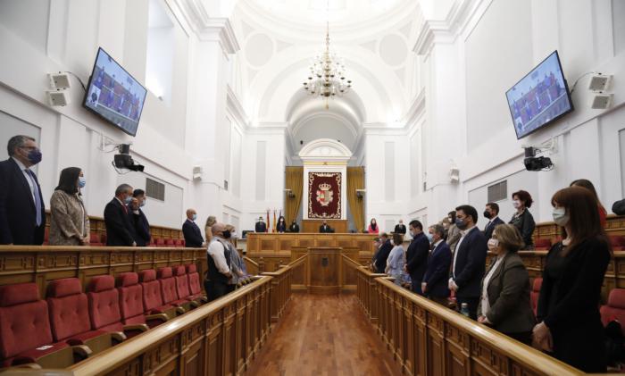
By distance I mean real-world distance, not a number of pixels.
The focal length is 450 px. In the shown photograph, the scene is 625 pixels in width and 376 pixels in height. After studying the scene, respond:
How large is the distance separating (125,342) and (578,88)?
6040mm

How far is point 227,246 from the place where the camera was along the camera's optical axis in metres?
4.40

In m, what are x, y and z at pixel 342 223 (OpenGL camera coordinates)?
(1.23, -1.47, -18.50)

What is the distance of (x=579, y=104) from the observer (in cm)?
573

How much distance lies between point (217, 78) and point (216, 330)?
9168 mm

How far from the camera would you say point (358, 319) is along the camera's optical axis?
21.3 feet

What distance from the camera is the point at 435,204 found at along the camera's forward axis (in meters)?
11.0

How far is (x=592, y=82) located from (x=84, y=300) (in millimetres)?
5575

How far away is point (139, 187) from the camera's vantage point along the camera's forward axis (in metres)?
7.88

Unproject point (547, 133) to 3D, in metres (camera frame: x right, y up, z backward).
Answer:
(3.41, 0.79, -6.52)

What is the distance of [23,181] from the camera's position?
3324 mm

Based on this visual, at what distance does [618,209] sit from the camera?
164 inches

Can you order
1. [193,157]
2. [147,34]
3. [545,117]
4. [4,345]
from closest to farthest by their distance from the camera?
1. [4,345]
2. [545,117]
3. [147,34]
4. [193,157]

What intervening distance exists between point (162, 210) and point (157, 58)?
3179 mm

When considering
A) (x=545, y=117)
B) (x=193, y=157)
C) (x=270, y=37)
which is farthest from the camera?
(x=270, y=37)

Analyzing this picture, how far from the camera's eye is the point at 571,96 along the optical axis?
19.2 feet

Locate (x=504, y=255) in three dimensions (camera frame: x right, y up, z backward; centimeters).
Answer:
(108, -38, -253)

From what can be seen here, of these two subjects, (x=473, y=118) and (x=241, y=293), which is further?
(x=473, y=118)

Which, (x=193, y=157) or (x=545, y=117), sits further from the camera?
(x=193, y=157)

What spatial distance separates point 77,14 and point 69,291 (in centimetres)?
434

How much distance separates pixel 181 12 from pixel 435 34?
5.97m

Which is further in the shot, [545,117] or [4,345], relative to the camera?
[545,117]

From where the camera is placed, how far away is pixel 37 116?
514cm
